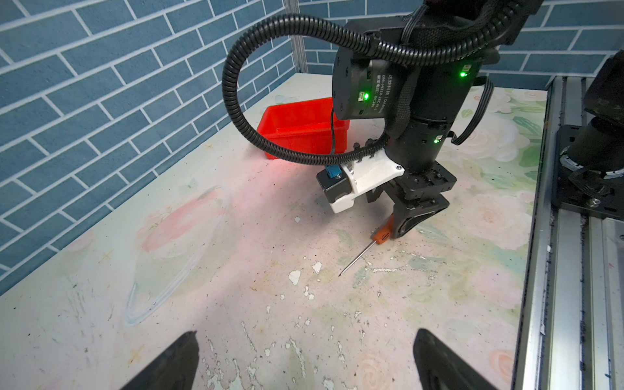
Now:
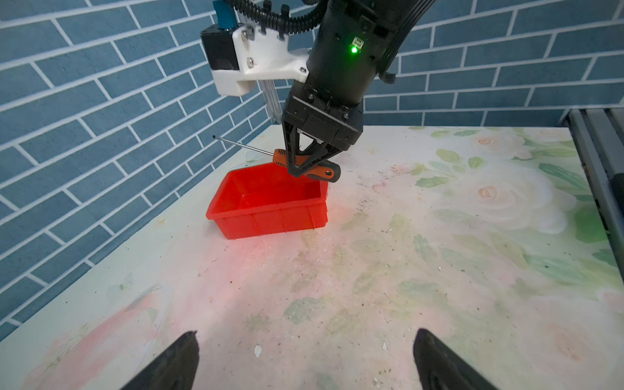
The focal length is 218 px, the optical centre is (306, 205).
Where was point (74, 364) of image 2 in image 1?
[169, 226]
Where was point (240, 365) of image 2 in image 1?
[287, 225]
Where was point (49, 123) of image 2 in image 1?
[132, 50]
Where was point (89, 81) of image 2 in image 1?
[160, 15]
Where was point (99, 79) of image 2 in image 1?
[167, 14]
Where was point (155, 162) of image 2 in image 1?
[203, 95]
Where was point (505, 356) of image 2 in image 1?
[452, 221]
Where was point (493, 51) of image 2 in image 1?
hidden
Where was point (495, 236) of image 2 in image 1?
[465, 162]
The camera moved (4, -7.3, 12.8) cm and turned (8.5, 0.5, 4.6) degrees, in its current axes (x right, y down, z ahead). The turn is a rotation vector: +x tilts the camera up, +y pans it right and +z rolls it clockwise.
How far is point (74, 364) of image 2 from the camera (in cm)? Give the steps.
Match in image 1: (169, 226)
Lens distortion: small, but non-square pixels can throw off triangulation
Depth ~ 28.6 cm
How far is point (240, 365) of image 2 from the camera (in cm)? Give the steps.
Match in image 1: (287, 225)
Lens distortion: small, but non-square pixels can throw off triangulation
Depth ~ 23.8 cm
